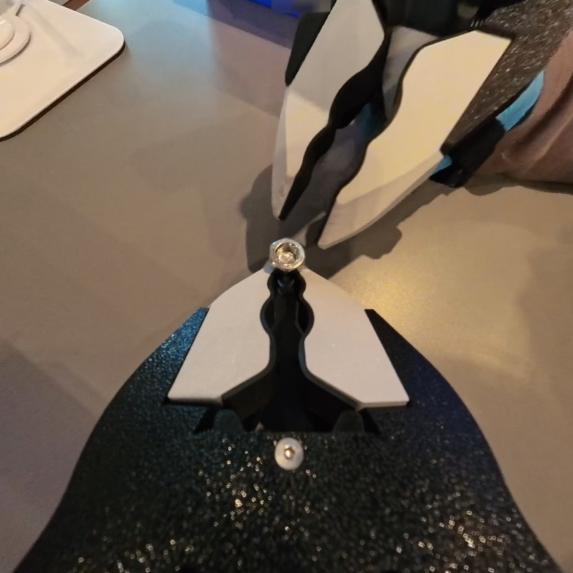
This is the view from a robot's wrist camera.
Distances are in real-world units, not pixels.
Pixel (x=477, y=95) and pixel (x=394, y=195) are 4.1 centimeters apart.
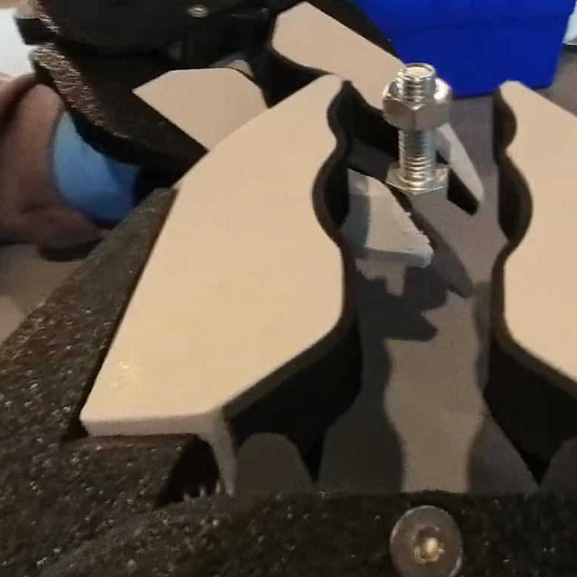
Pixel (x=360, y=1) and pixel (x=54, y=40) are 16.4 centimeters apart.
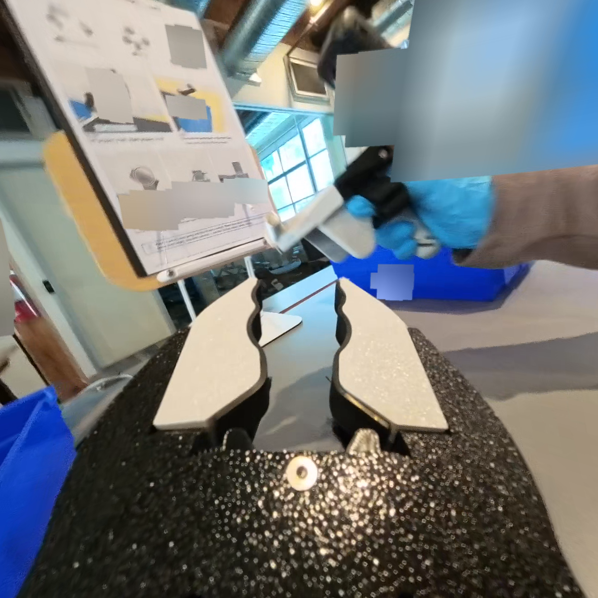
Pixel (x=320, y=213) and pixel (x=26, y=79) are 433.0 centimeters apart.
